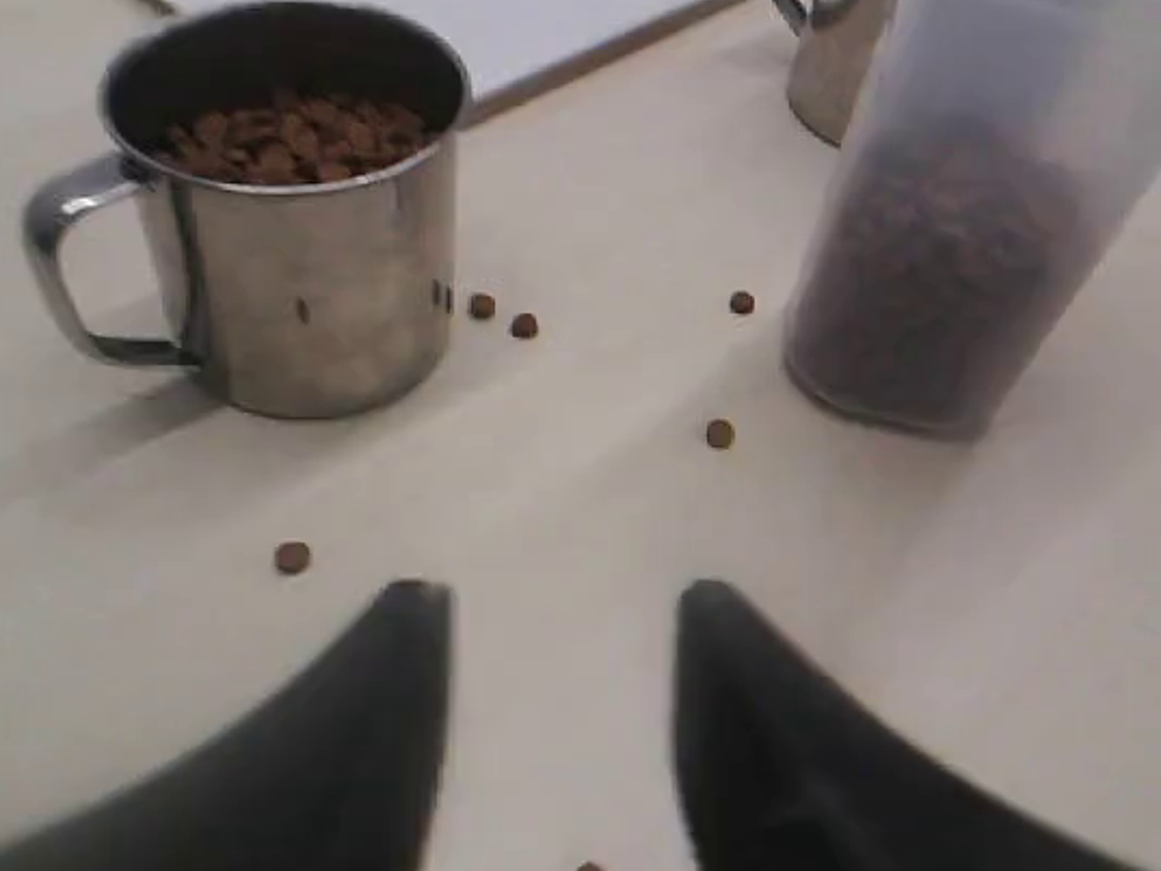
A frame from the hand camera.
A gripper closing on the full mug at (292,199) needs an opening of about 9 centimeters.
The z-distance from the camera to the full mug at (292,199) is 22 centimeters.
